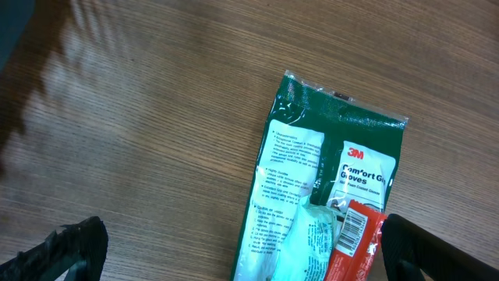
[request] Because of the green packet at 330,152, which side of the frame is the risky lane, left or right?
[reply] Right.
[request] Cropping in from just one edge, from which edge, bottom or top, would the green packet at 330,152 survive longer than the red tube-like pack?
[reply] Bottom.
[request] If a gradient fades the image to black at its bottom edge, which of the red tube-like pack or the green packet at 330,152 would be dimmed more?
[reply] The red tube-like pack.
